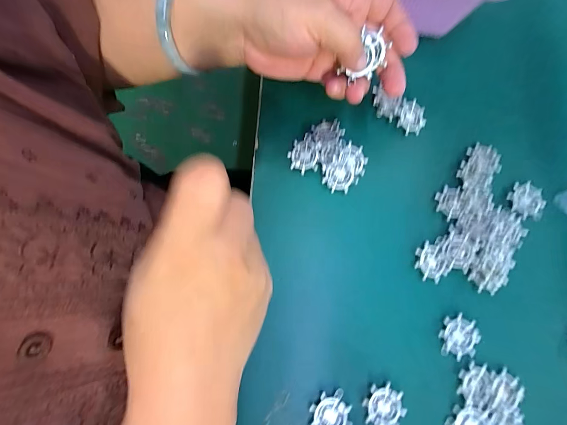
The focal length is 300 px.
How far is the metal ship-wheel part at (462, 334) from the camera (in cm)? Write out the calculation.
Endpoints: (459, 312), (459, 361)
Actual span ≈ 4.1 cm
Span in pixels = 361 - 312 = 49 px
Distance from the camera = focal length · actual span / span in pixels = 300 · 4.1 / 49 = 25.1 cm
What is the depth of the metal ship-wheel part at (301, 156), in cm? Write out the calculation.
Endpoints: (304, 135), (304, 173)
Actual span ≈ 3.6 cm
Span in pixels = 173 - 135 = 38 px
Distance from the camera = focal length · actual span / span in pixels = 300 · 3.6 / 38 = 28.4 cm
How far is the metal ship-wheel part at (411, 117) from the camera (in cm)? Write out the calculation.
Endpoints: (406, 98), (406, 135)
Actual span ≈ 3.7 cm
Span in pixels = 135 - 98 = 37 px
Distance from the camera = focal length · actual span / span in pixels = 300 · 3.7 / 37 = 30.0 cm
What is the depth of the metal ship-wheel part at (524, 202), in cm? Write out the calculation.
Endpoints: (506, 200), (545, 200)
Actual span ≈ 3.6 cm
Span in pixels = 545 - 506 = 39 px
Distance from the camera = focal length · actual span / span in pixels = 300 · 3.6 / 39 = 27.7 cm
